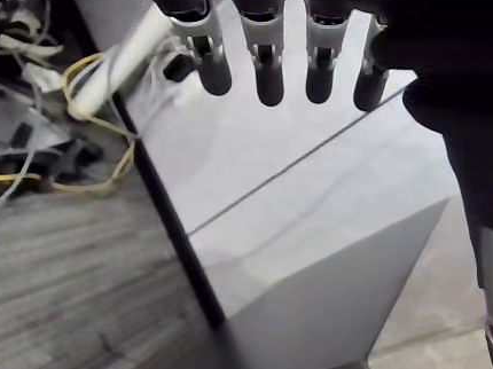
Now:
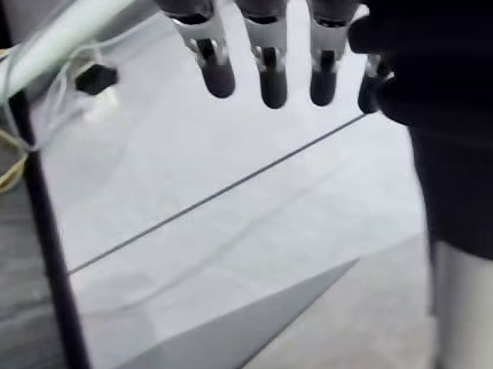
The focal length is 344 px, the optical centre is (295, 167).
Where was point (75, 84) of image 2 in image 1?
[163, 74]
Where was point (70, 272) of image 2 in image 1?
[189, 234]
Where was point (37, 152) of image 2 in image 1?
[140, 139]
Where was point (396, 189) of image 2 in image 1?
hidden
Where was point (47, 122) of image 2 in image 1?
[144, 111]
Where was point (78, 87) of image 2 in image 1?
[166, 77]
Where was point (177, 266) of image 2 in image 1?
[278, 220]
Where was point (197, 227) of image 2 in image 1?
[291, 186]
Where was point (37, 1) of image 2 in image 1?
[110, 2]
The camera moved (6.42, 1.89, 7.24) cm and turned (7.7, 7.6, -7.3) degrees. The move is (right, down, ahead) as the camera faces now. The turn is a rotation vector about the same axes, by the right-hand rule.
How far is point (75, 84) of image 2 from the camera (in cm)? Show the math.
Same point in image 1: (163, 74)
Lens distortion: small
With the camera's turn undone = (163, 74) rotated by (-7.7, -7.6, 7.3) degrees = (123, 99)
Disparity in x = 123 - 75 = 48 px
Pixels from centre = 123 - 295 = -172 px
Depth = (focal length · move right - pixels from centre · move ahead) / disparity = (344 · 6.42 - (-172) · 7.24) / 48 = (2208.48 - (-1245.28)) / 48 = 3453.76 / 48 = 72.0 cm
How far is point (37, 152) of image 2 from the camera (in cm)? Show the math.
Same point in image 1: (140, 139)
Lens distortion: small
With the camera's turn undone = (140, 139) rotated by (-7.7, -7.6, 7.3) degrees = (85, 161)
Disparity in x = 85 - 37 = 48 px
Pixels from centre = 85 - 295 = -210 px
Depth = (focal length · move right - pixels from centre · move ahead) / disparity = (344 · 6.42 - (-210) · 7.24) / 48 = (2208.48 - (-1520.4)) / 48 = 3728.88 / 48 = 77.7 cm
